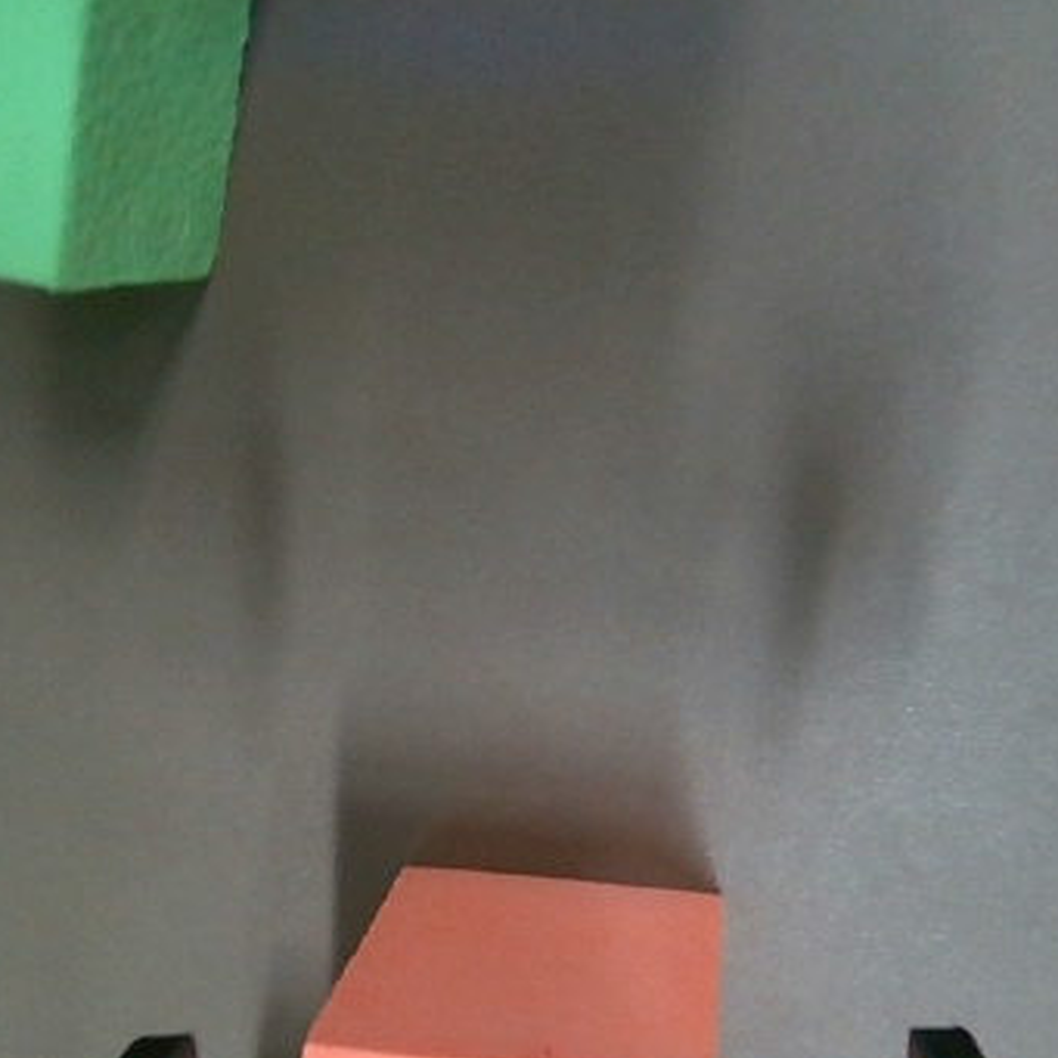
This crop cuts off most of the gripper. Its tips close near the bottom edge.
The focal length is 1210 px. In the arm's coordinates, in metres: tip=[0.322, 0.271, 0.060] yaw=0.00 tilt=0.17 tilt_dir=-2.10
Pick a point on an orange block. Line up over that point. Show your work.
Orange block: pixel (516, 1040)
Spot straight below the gripper: (605, 841)
Gap right in the image ≈ -0.008 m
Gap up in the image ≈ -0.008 m
Image right, in the arm's axes = (cos(yaw), sin(yaw)) = (cos(0.00), sin(0.00)) = (1.000, 0.000)
Image up, in the arm's axes = (-sin(yaw), cos(yaw)) = (0.000, 1.000)
Move = gap right * image right + gap up * image up = -0.008 * (1.000, 0.000) + (-0.008) * (0.000, 1.000) = (-0.008, -0.008) m
Goal = tip + move = (0.322, 0.271) + (-0.008, -0.008) = (0.314, 0.263) m
Length of the move = sqrt((-0.008)^2 + (-0.008)^2) = 0.011 m
Already lined up (within 0.02 m)? 0.011 < 0.02, so yes
